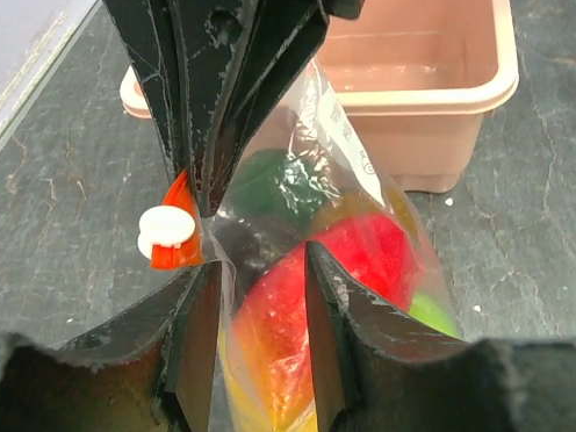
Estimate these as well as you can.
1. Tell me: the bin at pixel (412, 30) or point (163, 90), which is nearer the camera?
Point (163, 90) is closer to the camera.
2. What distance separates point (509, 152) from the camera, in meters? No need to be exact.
Roughly 0.42 meters.
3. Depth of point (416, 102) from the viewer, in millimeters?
285 millimeters from the camera.
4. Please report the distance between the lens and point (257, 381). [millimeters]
Around 185 millimeters.
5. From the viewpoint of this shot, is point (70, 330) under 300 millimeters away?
No.
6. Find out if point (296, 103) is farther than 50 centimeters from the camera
No.
